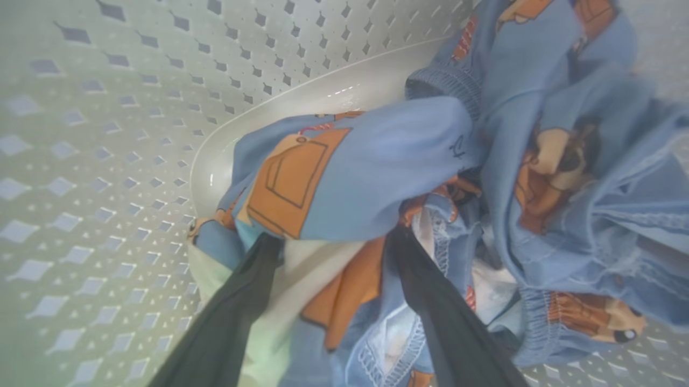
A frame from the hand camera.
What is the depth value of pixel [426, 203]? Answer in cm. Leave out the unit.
9.7

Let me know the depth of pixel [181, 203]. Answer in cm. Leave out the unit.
12.4

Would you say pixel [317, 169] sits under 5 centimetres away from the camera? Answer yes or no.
no

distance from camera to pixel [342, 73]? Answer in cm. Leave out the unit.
14.2

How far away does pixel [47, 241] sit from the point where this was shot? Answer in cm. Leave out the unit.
7.7

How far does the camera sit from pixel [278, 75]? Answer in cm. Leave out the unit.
12.2

